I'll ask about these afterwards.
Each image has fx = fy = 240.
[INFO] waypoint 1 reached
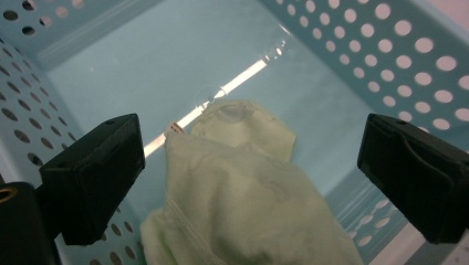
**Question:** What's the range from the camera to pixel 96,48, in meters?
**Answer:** 0.214

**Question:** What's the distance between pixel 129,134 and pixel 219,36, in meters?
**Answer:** 0.158

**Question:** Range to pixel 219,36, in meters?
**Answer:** 0.214

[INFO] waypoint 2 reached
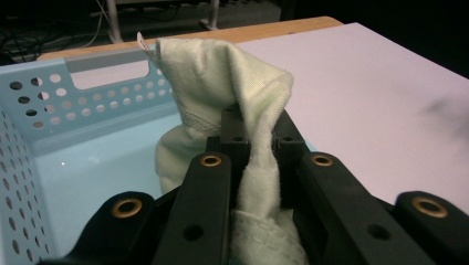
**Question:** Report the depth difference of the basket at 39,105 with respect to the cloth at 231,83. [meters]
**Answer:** 0.132

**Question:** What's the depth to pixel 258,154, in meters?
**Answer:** 0.083

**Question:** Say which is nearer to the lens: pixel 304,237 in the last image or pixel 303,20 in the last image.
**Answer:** pixel 304,237 in the last image

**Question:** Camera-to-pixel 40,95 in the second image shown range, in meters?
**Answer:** 0.236

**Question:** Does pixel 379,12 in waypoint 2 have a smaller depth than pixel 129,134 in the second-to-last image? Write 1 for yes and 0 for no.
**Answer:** 0

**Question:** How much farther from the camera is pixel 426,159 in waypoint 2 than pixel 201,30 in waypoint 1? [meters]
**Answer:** 0.131

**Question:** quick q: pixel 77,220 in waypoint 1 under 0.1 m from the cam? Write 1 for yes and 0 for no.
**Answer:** 1

